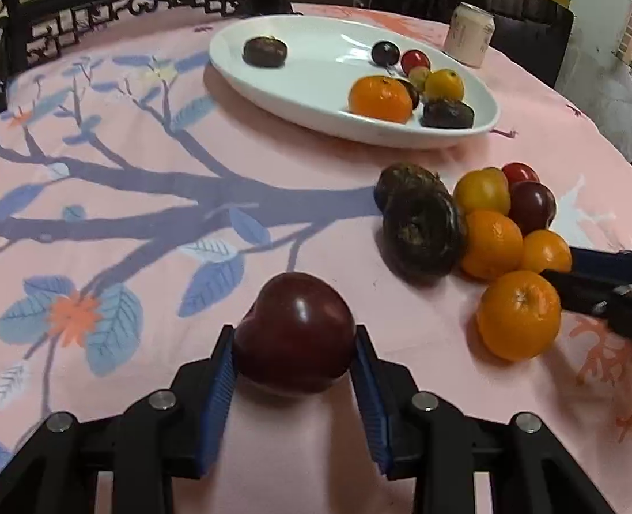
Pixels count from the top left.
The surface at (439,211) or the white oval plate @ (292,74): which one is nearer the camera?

the surface at (439,211)

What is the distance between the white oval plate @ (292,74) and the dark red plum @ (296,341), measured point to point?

26.0 cm

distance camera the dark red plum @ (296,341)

9.7 cm

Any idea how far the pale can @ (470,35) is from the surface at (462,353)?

45.9 cm

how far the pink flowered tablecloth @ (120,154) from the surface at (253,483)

19.7 cm

